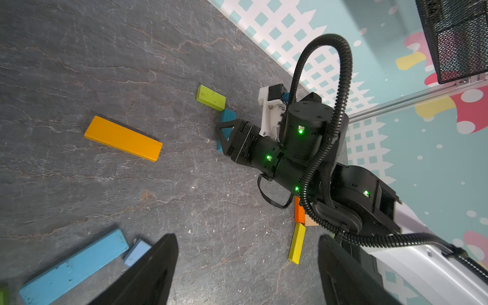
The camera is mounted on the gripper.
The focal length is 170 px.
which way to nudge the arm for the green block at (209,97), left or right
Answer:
left
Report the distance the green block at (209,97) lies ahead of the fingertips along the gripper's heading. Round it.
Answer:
roughly 12 inches
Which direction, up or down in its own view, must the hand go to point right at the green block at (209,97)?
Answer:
up
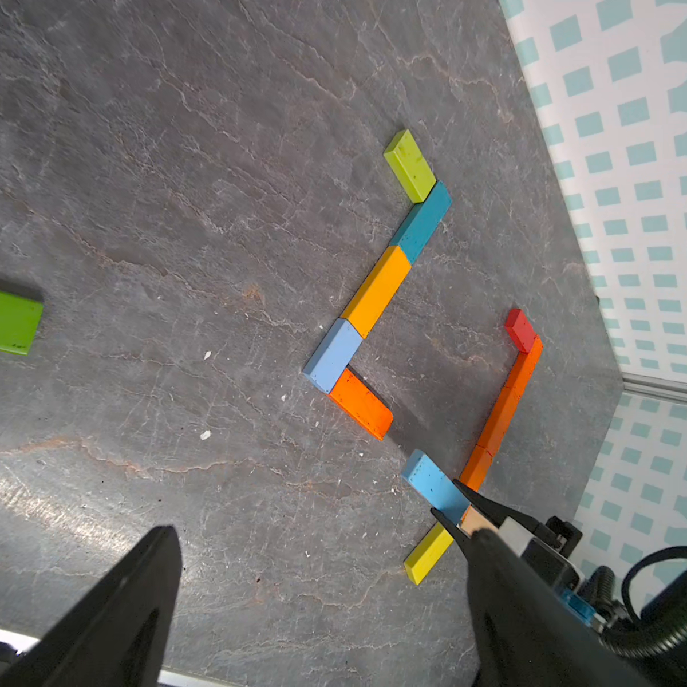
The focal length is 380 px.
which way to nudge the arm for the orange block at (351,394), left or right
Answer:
right
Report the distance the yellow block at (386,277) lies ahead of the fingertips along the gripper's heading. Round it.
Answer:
roughly 12 inches
